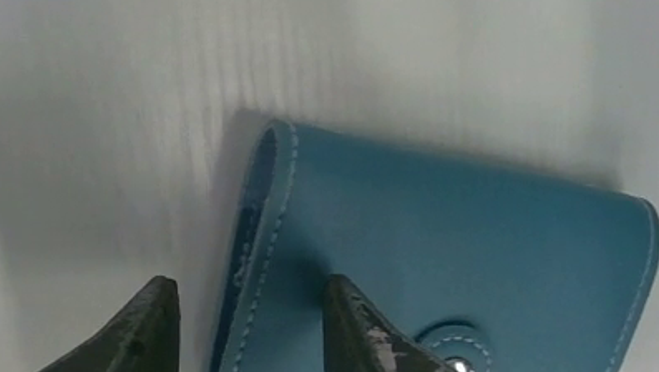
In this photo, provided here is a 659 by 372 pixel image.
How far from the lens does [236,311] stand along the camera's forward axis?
14.8 centimetres

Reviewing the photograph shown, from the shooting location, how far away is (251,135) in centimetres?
15.7

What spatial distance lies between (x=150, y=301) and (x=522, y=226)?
0.299ft

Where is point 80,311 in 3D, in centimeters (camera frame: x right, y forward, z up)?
(-5.4, 14.9, -2.7)

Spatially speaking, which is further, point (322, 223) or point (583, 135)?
point (583, 135)

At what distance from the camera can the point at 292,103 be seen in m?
0.16

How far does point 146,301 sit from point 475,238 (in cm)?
7.9

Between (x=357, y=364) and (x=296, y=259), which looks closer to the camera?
(x=357, y=364)

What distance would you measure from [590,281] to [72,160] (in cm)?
12.5

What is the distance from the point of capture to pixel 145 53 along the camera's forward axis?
0.474 ft

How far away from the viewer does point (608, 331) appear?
187mm

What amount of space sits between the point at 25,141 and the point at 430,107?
0.09 m

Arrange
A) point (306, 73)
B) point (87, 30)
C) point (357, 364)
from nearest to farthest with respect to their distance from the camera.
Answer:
point (357, 364), point (87, 30), point (306, 73)

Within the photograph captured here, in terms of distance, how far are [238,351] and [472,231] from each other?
59 mm

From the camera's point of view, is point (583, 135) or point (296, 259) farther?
point (583, 135)

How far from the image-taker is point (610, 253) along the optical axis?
0.18 metres

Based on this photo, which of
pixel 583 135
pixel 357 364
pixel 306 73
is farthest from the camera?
pixel 583 135

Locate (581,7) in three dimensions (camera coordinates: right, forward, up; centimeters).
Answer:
(6.2, 18.5, 4.4)

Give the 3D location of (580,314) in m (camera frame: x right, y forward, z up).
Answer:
(0.061, 0.182, -0.032)

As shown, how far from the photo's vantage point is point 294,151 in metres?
0.14

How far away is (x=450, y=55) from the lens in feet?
0.57

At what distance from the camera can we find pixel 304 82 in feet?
0.52

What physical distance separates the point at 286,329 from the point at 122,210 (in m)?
0.04
